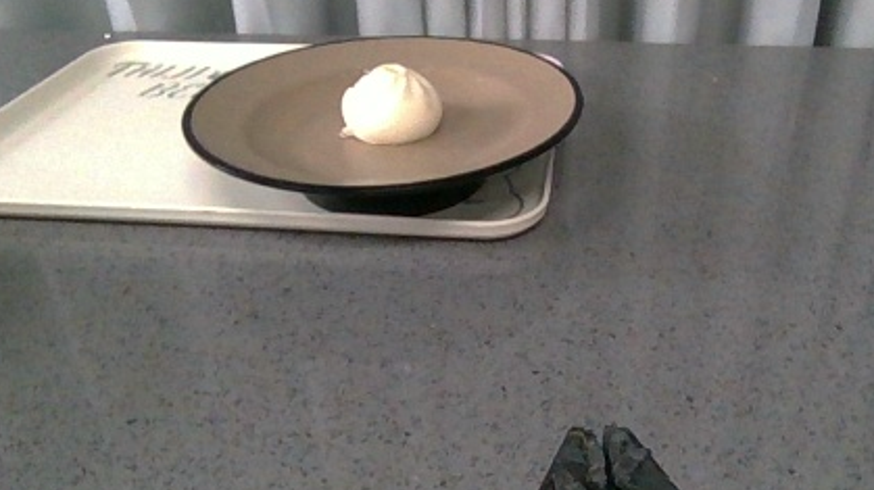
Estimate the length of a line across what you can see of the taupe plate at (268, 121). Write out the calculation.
Real span ≈ 21.1 cm
Edge pixels: (184, 125), (574, 125)
Apparent span = 574 - 184 = 390 px
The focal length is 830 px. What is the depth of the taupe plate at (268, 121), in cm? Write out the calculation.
Distance = focal length · real span / apparent span = 830 · 21.1 / 390 = 44.9 cm
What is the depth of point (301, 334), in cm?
37.6
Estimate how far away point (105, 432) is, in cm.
32.5
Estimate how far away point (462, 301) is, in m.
0.398
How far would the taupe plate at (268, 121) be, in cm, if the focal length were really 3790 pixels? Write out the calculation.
Distance = focal length · real span / apparent span = 3790 · 21.1 / 390 = 205.0 cm
